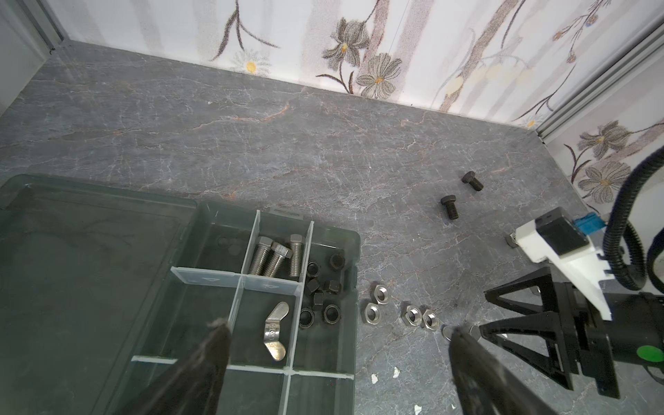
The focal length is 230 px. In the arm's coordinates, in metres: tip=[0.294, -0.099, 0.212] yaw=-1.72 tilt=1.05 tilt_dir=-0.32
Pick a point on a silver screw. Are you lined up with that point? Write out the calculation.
Silver screw: at (264, 242)
Going straight down, the gripper lands at: (290, 352)
Gap right in the image ≈ -0.041 m
Gap up in the image ≈ 0.109 m
Image right, in the arm's axes = (cos(yaw), sin(yaw)) = (cos(-1.72), sin(-1.72)) = (-0.149, -0.989)
Image up, in the arm's axes = (-sin(yaw), cos(yaw)) = (0.989, -0.149)
Move = gap right · image right + gap up · image up = -0.041 · (-0.149, -0.989) + 0.109 · (0.989, -0.149) = (0.114, 0.024) m
Target = tip + move = (0.294, -0.099) + (0.114, 0.024) = (0.408, -0.075) m
Length of the move = √(0.114² + 0.024²) = 0.116 m
Lined up (within 0.02 m)? 0.116 ≥ 0.02, so no
